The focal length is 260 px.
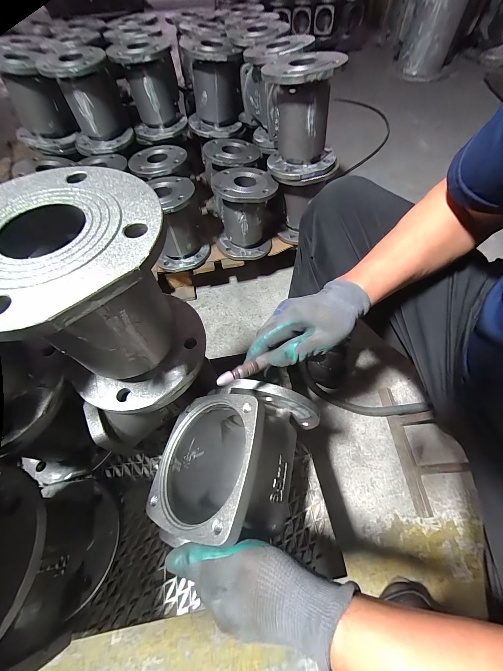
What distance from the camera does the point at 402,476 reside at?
25.31 inches

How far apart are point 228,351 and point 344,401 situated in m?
0.37

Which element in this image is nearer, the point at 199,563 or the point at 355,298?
the point at 199,563

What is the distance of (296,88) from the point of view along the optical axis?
56.2 cm

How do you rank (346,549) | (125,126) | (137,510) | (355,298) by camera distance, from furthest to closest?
(125,126)
(346,549)
(137,510)
(355,298)

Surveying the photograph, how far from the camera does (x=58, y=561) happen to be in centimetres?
32.5

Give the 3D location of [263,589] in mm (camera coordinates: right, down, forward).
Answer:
(10, 210, 217)

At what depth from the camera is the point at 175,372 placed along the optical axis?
0.34 meters

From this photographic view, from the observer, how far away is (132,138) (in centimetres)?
80.1

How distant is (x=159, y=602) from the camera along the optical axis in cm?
38.1

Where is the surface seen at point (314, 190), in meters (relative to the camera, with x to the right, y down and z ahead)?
(0.173, -0.400, 0.726)

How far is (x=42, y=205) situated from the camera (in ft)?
0.73

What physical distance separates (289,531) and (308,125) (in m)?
0.85

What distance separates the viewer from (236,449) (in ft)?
1.47

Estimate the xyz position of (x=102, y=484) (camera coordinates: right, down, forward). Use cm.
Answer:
(-25.7, 25.7, 45.4)

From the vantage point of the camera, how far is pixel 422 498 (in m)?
0.62

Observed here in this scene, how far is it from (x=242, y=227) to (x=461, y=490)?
88.6 cm

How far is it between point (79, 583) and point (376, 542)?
1.864 feet

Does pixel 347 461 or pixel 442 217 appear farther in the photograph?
pixel 347 461

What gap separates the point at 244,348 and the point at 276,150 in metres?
0.59

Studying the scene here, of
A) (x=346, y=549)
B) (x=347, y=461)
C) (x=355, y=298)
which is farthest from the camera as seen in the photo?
(x=347, y=461)

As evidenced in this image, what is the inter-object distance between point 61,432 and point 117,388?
195 millimetres

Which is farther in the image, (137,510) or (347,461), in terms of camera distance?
(347,461)
